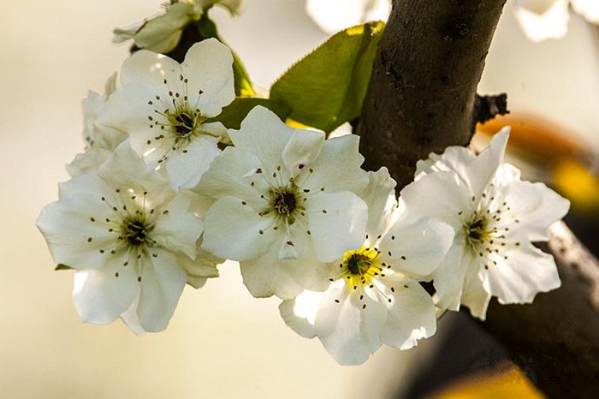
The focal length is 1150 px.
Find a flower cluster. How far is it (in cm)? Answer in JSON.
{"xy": [281, 217], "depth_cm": 22.7}
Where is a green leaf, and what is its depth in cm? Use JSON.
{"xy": [331, 79], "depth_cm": 25.6}
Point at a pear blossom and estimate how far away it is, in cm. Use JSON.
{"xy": [375, 282], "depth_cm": 23.2}
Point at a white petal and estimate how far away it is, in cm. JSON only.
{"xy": [159, 290], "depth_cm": 22.9}
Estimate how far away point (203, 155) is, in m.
0.226
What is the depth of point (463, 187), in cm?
23.7
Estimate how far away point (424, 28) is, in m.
0.231
